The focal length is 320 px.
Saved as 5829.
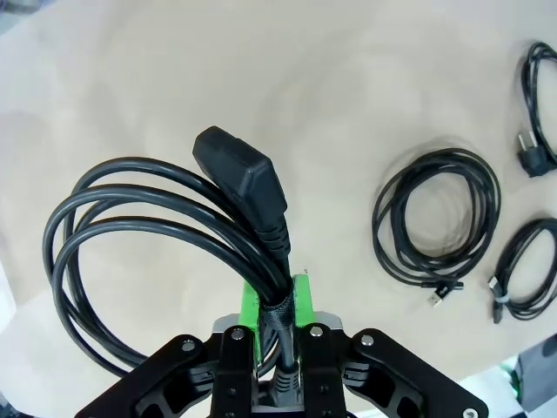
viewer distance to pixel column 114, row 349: 152 millimeters
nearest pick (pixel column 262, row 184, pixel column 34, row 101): pixel column 262, row 184
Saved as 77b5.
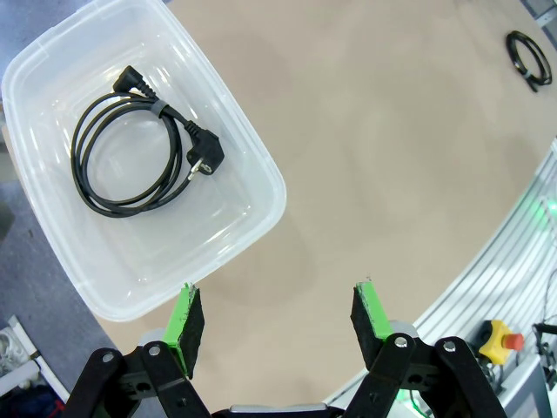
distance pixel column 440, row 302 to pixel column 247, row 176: 470 millimeters
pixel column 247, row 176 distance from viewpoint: 379 millimeters
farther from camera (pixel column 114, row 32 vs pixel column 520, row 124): pixel column 520, row 124
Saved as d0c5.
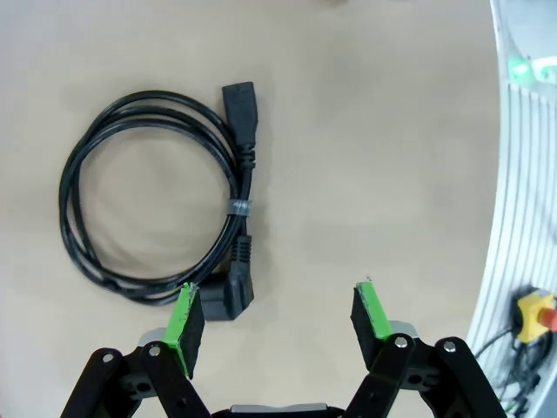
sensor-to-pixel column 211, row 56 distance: 219 millimeters
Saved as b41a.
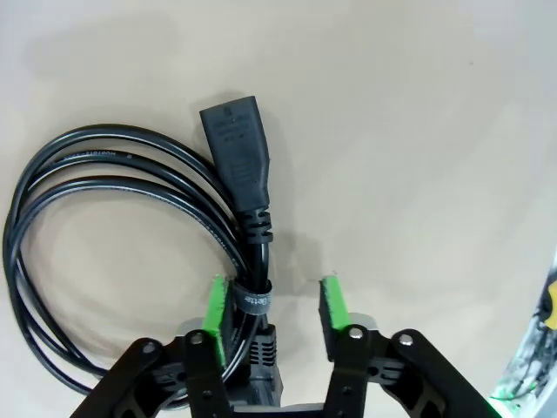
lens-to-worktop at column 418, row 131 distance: 143 millimeters
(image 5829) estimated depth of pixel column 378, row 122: 279 millimeters
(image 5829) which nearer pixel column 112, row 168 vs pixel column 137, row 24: pixel column 112, row 168
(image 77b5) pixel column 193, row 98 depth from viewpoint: 377 millimeters
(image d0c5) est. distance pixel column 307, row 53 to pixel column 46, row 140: 231 millimeters
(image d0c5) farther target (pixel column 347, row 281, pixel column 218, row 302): pixel column 347, row 281
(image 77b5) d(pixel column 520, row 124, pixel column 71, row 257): 735 millimeters
